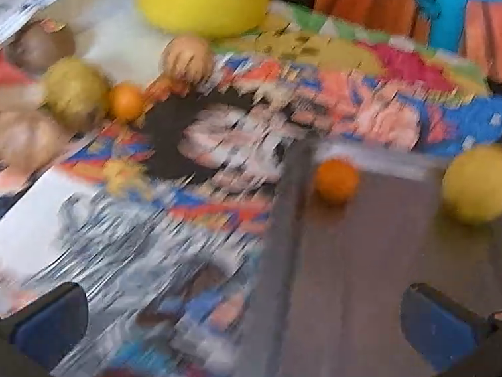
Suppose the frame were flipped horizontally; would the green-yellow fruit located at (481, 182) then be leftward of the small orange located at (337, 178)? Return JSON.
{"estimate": "yes"}

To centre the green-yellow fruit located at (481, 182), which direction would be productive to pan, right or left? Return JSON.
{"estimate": "right"}

